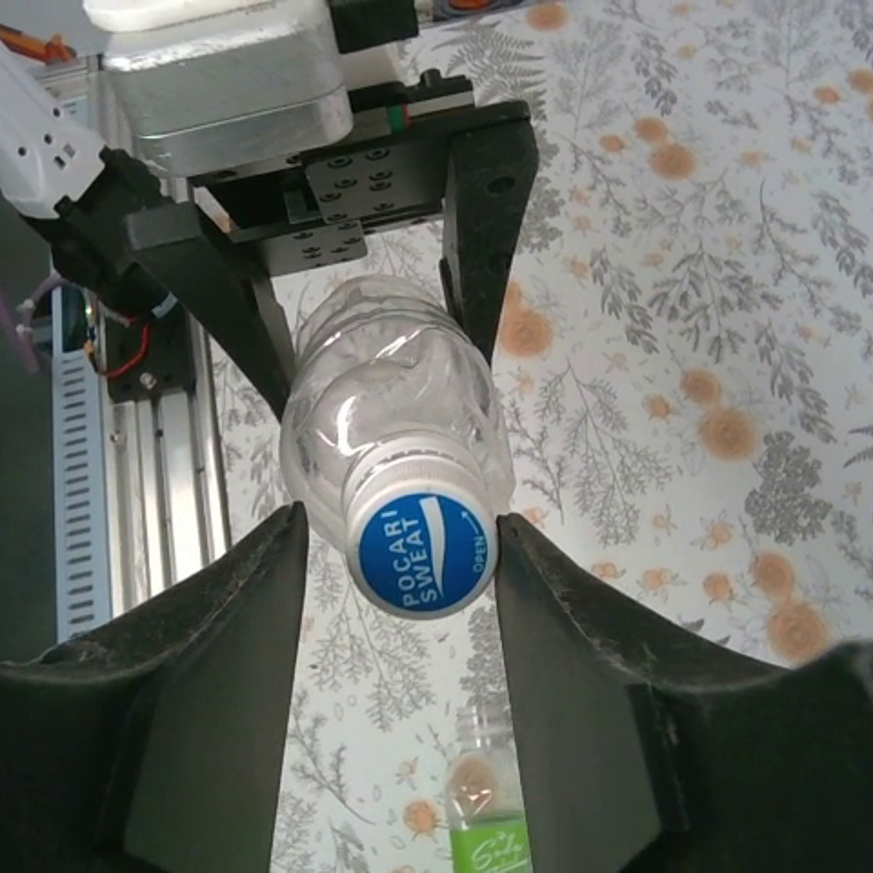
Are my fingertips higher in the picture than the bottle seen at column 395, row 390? no
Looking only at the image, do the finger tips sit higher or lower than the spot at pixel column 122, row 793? higher
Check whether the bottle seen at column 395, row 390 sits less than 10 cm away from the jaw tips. yes
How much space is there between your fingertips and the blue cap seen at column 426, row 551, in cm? 1.1
